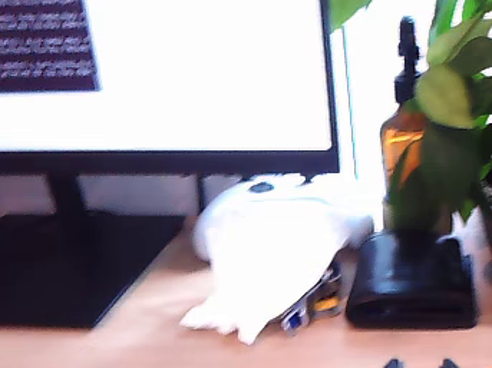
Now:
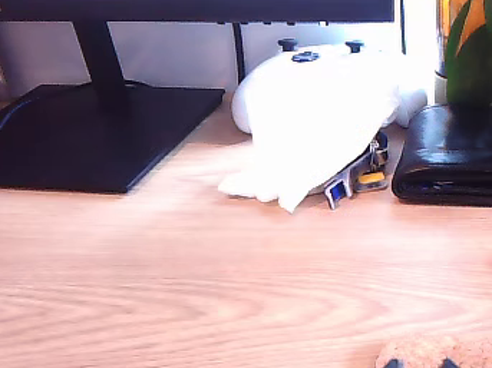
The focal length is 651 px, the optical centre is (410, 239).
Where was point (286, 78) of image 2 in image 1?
[245, 213]
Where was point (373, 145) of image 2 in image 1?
[327, 274]
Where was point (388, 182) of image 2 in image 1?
[341, 308]
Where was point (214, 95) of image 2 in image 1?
[174, 222]
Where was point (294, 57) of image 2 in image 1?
[251, 188]
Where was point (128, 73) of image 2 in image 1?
[91, 203]
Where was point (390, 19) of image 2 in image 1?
[336, 170]
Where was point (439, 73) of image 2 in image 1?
[386, 201]
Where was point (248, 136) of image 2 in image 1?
[208, 264]
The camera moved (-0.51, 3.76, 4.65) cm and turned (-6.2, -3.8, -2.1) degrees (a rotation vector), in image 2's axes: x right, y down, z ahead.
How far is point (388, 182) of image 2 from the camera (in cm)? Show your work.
In image 1: (341, 308)
Lens distortion: small
Corrected for the turn = (341, 308) rotated by (6.2, 3.8, 2.1) degrees = (384, 235)
Parallax in y = 235 - 182 = 53 px
Pixels from centre = 235 - 239 = -4 px
Depth = (focal length * move down - pixels from centre * move ahead) / parallax = (651 * 3.76 - (-4) * 4.65) / 53 = (2447.76 - (-18.6)) / 53 = 2466.36 / 53 = 46.5 cm
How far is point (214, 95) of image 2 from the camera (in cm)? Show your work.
In image 1: (174, 222)
Lens distortion: small
Corrected for the turn = (174, 222) rotated by (6.2, 3.8, 2.1) degrees = (222, 144)
Parallax in y = 144 - 95 = 49 px
Pixels from centre = 144 - 239 = -95 px
Depth = (focal length * move down - pixels from centre * move ahead) / parallax = (651 * 3.76 - (-95) * 4.65) / 49 = (2447.76 - (-441.75)) / 49 = 2889.51 / 49 = 59.0 cm
